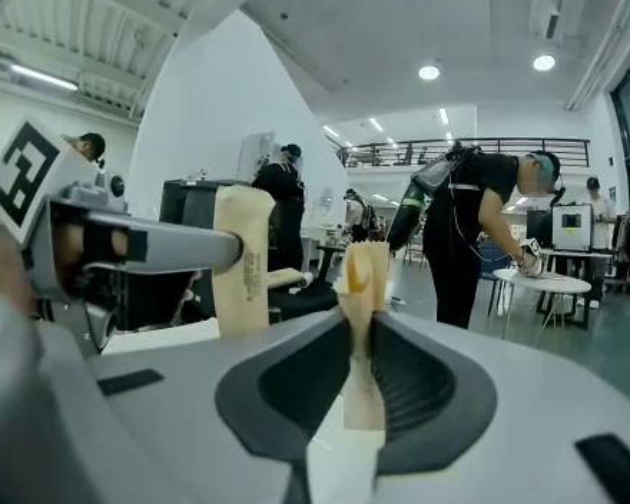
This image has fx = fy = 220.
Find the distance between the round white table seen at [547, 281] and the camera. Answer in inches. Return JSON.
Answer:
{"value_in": 24.6}
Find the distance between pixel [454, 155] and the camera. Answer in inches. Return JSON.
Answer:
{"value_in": 35.3}
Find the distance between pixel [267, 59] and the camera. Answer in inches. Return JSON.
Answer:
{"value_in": 102.1}
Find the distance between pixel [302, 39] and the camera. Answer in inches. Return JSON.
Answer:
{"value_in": 163.4}
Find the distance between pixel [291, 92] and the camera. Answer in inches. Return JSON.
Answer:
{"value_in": 124.4}
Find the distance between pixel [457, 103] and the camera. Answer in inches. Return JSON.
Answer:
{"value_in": 175.9}
